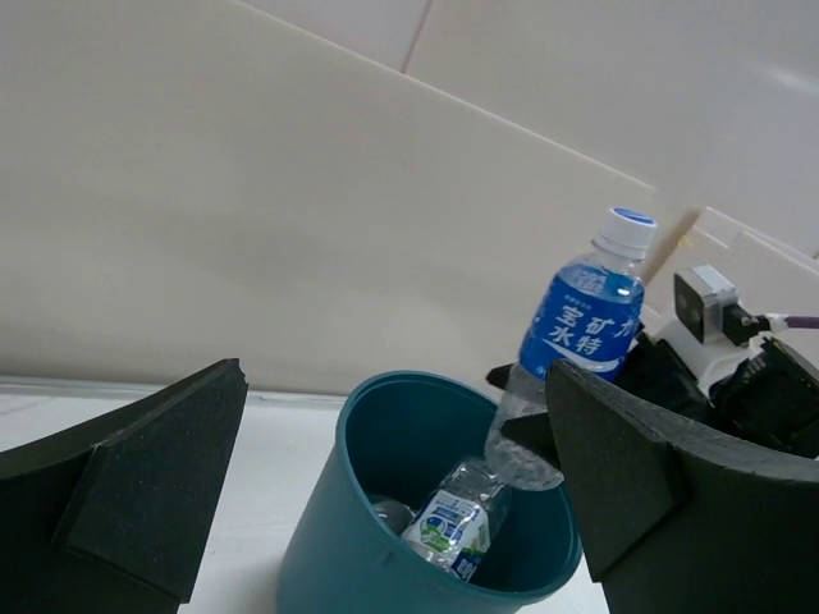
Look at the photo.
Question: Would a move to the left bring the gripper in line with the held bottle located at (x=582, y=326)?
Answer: Nope

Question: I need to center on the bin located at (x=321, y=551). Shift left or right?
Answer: For alignment with the bin located at (x=321, y=551), the direction of travel is left.

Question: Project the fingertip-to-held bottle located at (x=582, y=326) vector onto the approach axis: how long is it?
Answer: The axial distance from the jaws to the held bottle located at (x=582, y=326) is 10.1 cm.

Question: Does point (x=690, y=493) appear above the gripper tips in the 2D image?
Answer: Nope.

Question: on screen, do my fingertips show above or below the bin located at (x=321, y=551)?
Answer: The fingertips appear above the bin located at (x=321, y=551) in the photo.

